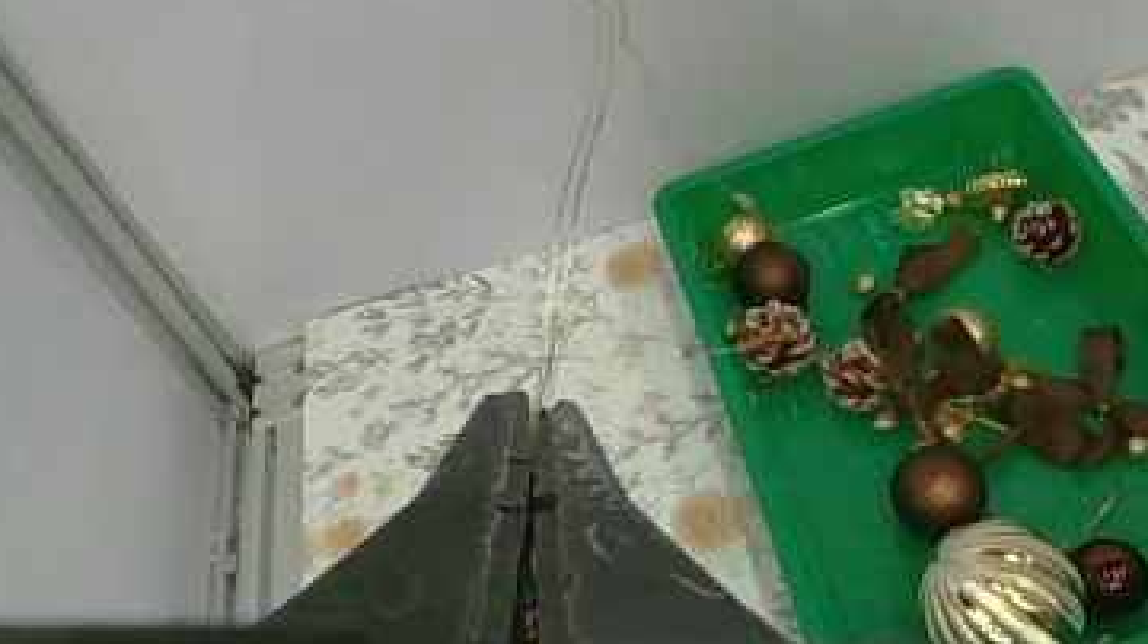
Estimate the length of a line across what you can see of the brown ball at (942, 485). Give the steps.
Actual span ≈ 4.8 cm
Endpoints: (893, 506), (982, 470)
Span in the image = √((982 − 893)² + (506 − 470)²) = 96 px
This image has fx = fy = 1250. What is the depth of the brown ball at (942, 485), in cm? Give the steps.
Depth = focal length × actual span / span in the image = 1250 × 4.8 / 96 = 62.5 cm
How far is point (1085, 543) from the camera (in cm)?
59.2
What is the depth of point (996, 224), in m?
0.762
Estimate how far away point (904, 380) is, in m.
0.671
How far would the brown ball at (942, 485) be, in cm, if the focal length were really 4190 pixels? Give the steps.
Depth = focal length × actual span / span in the image = 4190 × 4.8 / 96 = 209.5 cm
